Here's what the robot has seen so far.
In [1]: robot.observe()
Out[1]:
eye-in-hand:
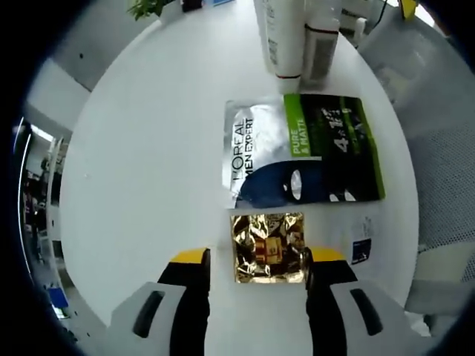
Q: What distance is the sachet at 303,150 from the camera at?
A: ~13.5 cm
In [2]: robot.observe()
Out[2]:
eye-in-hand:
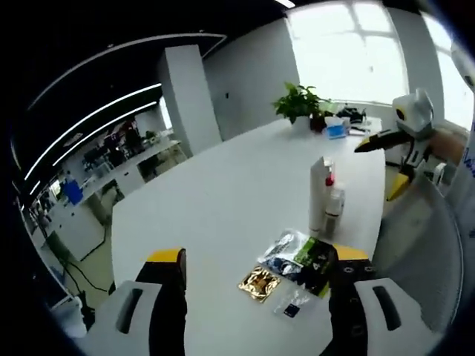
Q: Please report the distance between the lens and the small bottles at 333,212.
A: ~26.5 cm
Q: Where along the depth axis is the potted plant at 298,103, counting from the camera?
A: ~96.1 cm
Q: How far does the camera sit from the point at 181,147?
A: ~272.6 cm
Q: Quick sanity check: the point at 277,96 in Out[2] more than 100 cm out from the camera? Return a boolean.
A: true
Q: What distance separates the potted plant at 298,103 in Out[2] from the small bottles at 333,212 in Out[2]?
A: ~93.8 cm
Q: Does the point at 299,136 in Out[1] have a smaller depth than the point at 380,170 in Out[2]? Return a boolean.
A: true
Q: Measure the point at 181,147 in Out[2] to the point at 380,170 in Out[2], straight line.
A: ~299.1 cm
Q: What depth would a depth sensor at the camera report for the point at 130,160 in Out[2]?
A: ~226.3 cm
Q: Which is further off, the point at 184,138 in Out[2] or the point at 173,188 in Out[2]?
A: the point at 184,138 in Out[2]
